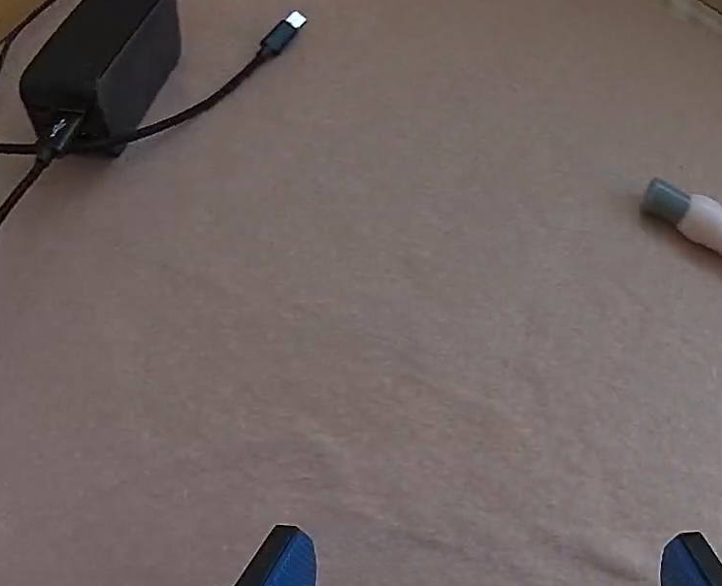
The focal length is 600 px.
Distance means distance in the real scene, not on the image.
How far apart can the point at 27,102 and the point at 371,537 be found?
19.0 centimetres

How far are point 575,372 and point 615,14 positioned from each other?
231 millimetres

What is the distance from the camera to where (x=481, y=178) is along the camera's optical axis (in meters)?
0.22

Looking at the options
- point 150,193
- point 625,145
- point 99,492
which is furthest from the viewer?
point 625,145

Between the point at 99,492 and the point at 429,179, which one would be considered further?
the point at 429,179

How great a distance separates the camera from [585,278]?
0.680ft

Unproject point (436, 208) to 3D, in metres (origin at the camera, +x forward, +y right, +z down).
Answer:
(0.215, 0.027, -0.031)

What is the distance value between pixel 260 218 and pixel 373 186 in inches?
1.67

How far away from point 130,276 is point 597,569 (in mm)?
178

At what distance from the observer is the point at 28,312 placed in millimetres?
184

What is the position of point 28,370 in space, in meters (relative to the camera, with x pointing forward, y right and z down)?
(0.175, -0.111, 0.021)

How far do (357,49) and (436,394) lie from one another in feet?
0.52

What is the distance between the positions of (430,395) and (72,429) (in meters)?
0.11

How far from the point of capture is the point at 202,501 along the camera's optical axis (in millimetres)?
162

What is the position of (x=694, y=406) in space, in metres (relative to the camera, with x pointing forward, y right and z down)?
(0.187, 0.118, 0.039)

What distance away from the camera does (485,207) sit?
21.8 centimetres

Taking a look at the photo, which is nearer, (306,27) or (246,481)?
(246,481)

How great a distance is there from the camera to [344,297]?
19.5 centimetres

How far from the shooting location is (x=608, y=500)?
16.9cm

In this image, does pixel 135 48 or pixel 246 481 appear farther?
pixel 135 48

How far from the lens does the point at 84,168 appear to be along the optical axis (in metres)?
0.21

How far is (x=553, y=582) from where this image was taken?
0.16 m

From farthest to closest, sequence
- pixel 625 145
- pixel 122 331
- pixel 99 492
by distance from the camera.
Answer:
1. pixel 625 145
2. pixel 122 331
3. pixel 99 492
